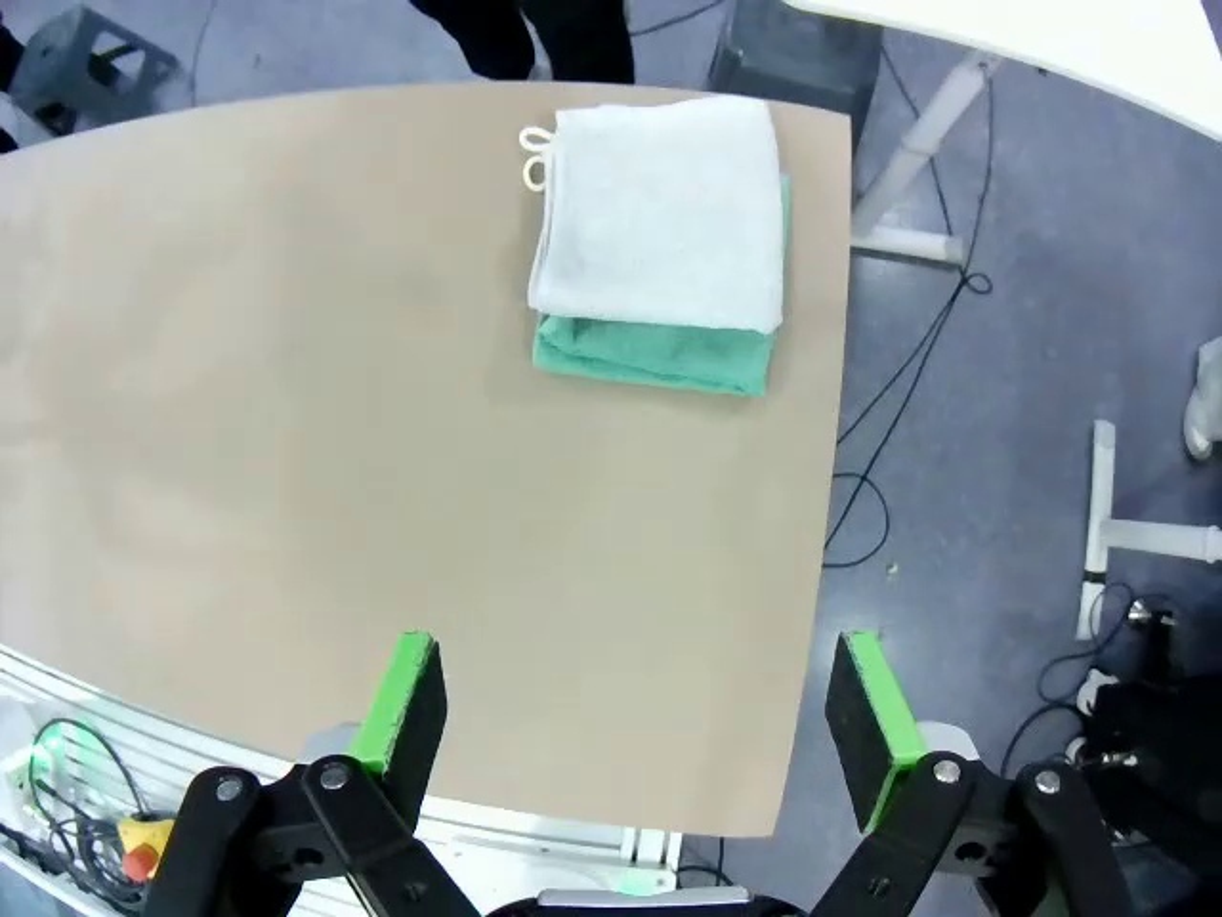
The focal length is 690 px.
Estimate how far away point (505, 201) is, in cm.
52.5
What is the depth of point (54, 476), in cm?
54.9
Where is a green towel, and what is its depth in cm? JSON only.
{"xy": [722, 362], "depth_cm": 48.4}
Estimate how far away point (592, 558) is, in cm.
51.2
